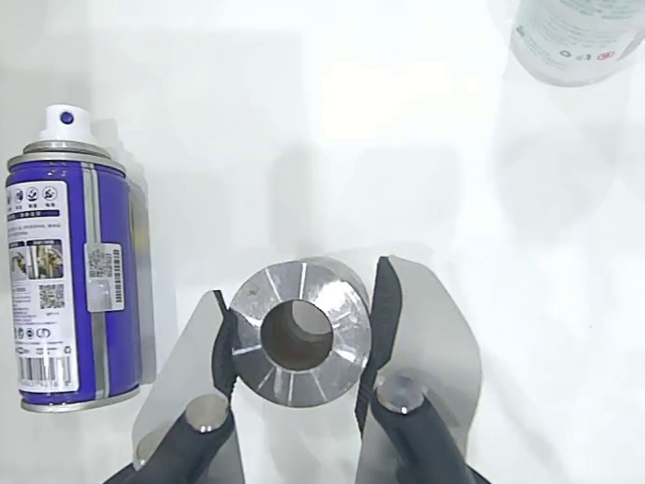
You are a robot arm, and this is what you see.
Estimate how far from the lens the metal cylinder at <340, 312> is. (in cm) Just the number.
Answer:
11.4
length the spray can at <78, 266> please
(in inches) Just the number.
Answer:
4.6
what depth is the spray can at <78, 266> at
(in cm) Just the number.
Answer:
16.9
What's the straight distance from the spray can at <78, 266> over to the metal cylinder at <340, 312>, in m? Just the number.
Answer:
0.110
